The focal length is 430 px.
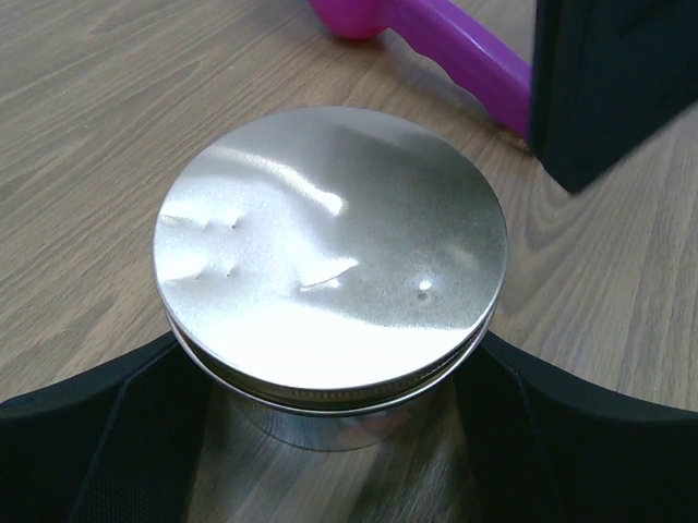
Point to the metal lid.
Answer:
(333,251)

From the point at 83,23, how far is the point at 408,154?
266 millimetres

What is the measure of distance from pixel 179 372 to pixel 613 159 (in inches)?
4.77

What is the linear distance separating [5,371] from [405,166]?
148mm

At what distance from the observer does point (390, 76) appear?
245 mm

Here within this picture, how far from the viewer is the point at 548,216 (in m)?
0.191

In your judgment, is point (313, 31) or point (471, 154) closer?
point (471, 154)

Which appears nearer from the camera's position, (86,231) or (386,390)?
(386,390)

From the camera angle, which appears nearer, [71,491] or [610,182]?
[71,491]

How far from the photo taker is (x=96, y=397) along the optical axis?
0.077 m

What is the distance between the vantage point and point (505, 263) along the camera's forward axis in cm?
9.3

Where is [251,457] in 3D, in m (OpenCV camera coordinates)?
(-0.031, 0.059, 0.132)

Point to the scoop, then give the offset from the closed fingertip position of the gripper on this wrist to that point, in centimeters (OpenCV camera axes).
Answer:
(458, 45), offset (6.0, -13.0, 6.3)

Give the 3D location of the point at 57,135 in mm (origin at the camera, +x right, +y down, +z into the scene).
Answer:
(-144, -64, 206)

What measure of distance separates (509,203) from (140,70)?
0.213m

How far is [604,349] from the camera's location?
6.18 inches

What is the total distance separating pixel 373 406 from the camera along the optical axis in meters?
0.087

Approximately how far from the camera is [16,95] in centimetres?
22.2

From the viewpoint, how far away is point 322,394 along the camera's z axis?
0.263 feet
